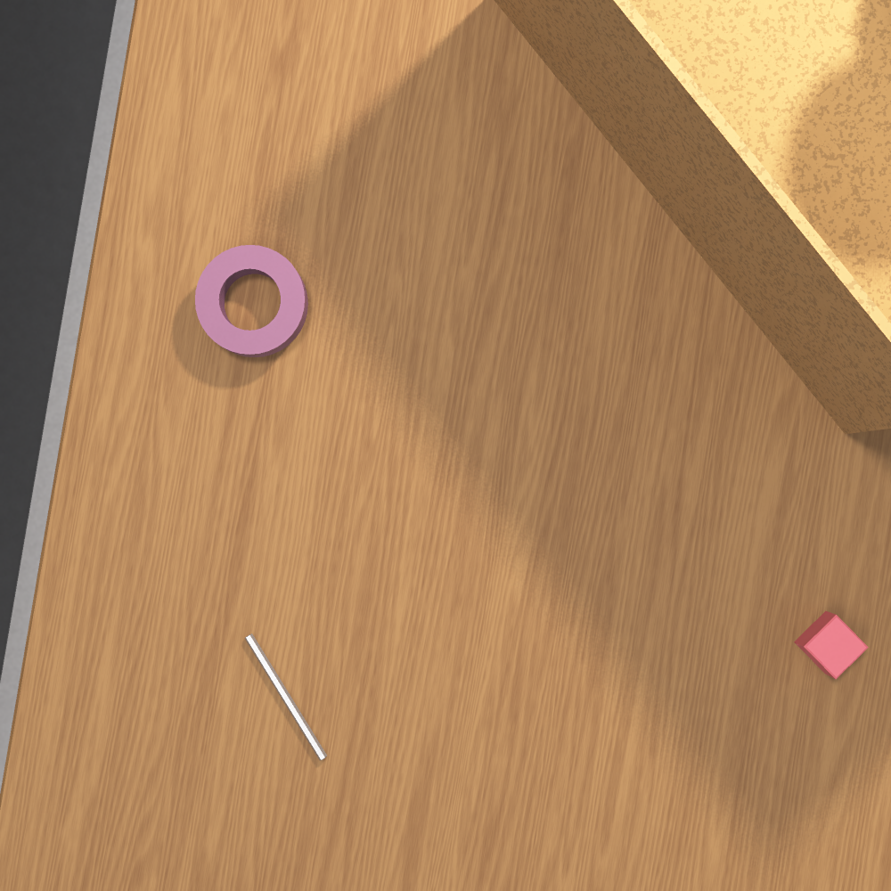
What's the straight distance from pixel (730,5) over to the cube seen at (830,644)? Tell me briefly.
Answer:
roughly 0.339 m
The cube seen at (830,644) is how far from the camera? Tell me briefly.
Answer:
About 0.763 m from the camera.
Estimate the distance from the camera to pixel (85,371). Tell me briefly.
Answer:
Its depth is about 0.791 m.
does pixel (489,683) sit further than 0.4 m away from the lens
(Y/N)
Answer:
Y.
Would pixel (890,89) be more than 0.62 m from the camera in this shot? (Y/N)
Answer:
Y.
I want to know how far pixel (648,579) is from the camera. Tell me briefly.
Answer:
It's about 0.788 m away.
